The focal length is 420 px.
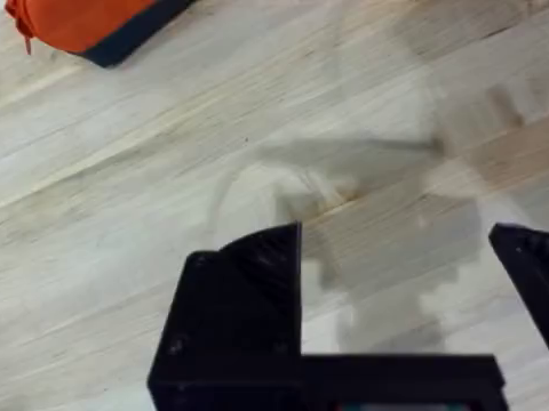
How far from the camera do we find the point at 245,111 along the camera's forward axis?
41.5cm

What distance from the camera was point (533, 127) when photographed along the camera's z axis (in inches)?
14.77

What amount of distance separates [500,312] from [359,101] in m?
0.243

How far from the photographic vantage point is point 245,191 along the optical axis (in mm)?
416

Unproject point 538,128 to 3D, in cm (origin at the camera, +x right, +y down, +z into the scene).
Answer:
(24.6, -7.2, 37.5)

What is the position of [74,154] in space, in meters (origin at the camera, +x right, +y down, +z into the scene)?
(-0.203, -0.052, 0.441)

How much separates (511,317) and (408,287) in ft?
0.330

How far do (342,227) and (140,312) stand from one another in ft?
0.730

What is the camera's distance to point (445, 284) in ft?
1.276

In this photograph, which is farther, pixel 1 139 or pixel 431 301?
pixel 1 139

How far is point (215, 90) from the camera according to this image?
0.419 metres

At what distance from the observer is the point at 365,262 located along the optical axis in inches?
15.72

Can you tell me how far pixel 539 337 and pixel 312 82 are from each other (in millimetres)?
326

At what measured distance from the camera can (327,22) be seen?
0.401m

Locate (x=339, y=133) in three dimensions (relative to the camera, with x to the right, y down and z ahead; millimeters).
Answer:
(63, -70, 401)

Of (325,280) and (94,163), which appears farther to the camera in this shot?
(94,163)

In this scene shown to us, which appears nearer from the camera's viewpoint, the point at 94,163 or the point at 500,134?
the point at 500,134

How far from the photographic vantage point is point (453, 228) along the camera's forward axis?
38.7 centimetres

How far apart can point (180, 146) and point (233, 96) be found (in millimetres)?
73

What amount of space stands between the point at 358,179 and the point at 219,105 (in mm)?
156

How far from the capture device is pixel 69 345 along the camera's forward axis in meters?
0.444
